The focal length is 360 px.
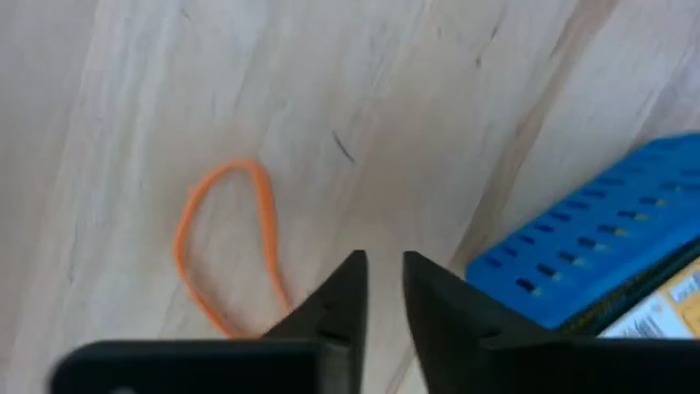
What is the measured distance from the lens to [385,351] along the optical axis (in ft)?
0.476

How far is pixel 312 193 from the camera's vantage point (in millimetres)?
126

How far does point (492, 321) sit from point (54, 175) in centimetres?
13.7

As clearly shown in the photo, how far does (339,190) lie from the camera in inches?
4.98

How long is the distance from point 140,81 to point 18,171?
5.0 cm

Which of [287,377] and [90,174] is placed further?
[90,174]

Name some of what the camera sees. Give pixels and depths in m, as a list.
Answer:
- basket (590, 252): 0.100 m

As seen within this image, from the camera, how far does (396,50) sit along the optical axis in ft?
0.383

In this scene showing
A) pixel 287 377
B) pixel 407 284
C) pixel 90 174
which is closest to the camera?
pixel 287 377

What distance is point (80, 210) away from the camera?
11.9cm

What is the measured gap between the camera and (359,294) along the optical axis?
0.075 metres

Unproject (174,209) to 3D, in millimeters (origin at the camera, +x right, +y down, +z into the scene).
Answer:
(-62, 3, 122)

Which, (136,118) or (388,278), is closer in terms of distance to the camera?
(136,118)

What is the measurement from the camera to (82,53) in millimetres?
107

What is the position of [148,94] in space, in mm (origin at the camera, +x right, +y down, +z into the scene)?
(-65, -34, 112)

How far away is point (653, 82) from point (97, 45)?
7.46 inches

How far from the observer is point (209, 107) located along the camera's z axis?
0.378 feet

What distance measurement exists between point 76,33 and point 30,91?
0.023 m
